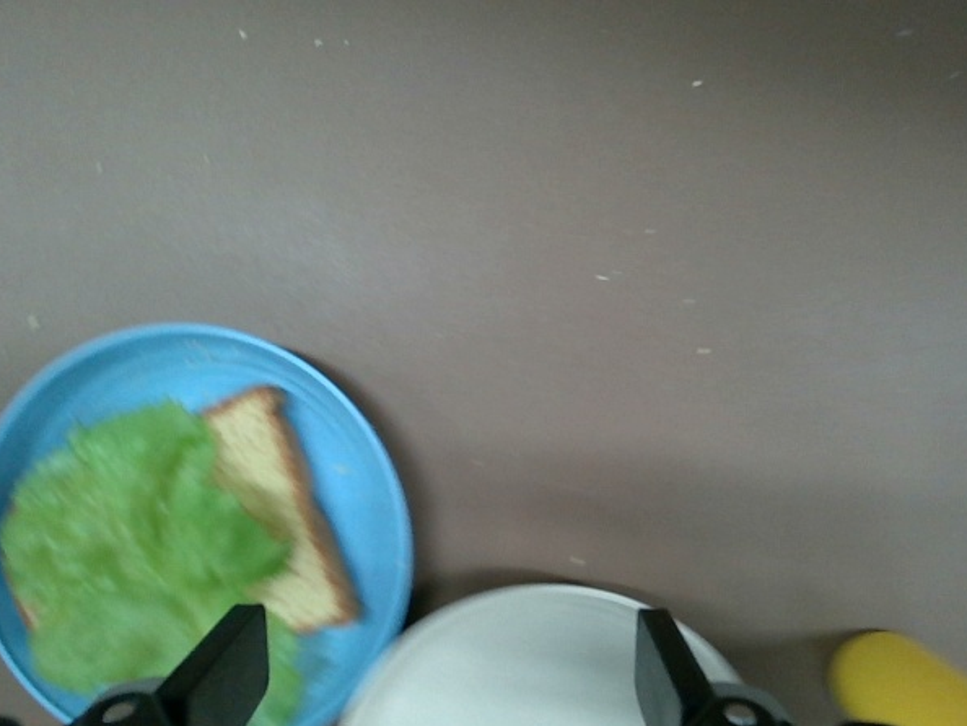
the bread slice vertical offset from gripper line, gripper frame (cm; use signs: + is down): -1.5
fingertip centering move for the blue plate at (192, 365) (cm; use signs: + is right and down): -12.9, -5.8
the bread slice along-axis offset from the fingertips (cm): 11.6
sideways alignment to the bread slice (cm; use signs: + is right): -9.3
